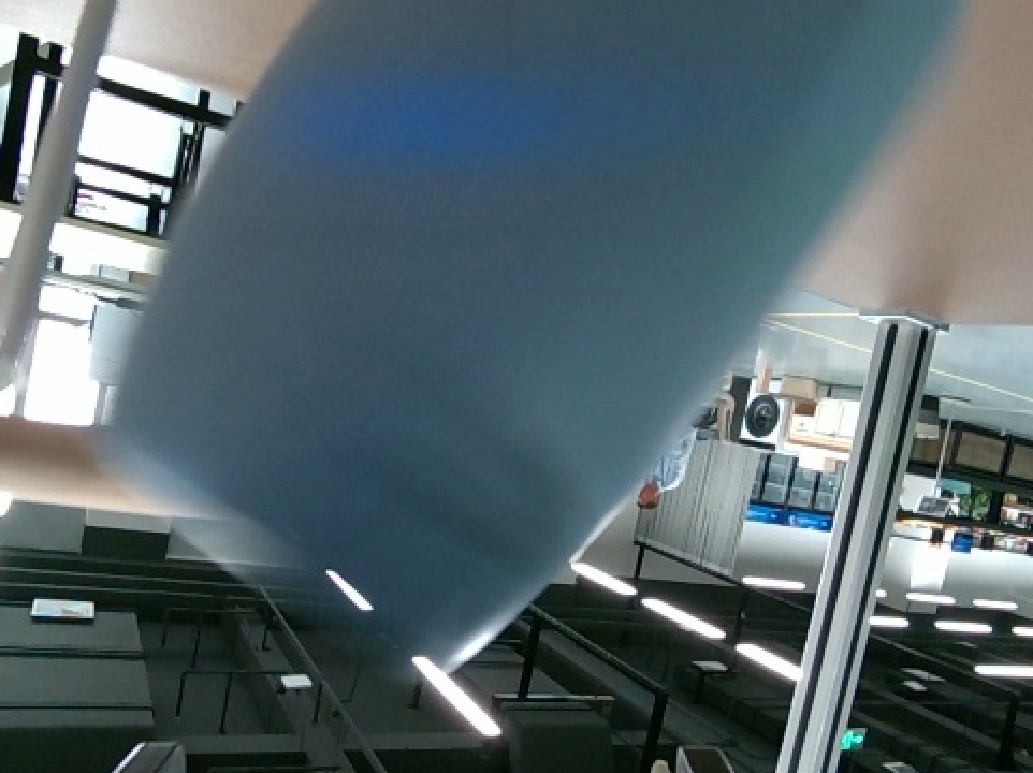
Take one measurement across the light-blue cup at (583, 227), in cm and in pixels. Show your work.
Actual span ≈ 7.7 cm
Edges: (296, 32), (744, 336)
Apparent span = √((744 − 296)² + (336 − 32)²) = 541 px
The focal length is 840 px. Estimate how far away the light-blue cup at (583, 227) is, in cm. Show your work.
Distance = focal length × actual span / apparent span = 840 × 7.7 / 541 = 12.0 cm
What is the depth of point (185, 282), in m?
0.102
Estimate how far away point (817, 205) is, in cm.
12.9
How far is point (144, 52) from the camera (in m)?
0.427
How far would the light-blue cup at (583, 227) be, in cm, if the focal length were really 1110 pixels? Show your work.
Distance = focal length × actual span / apparent span = 1110 × 7.7 / 541 = 15.8 cm
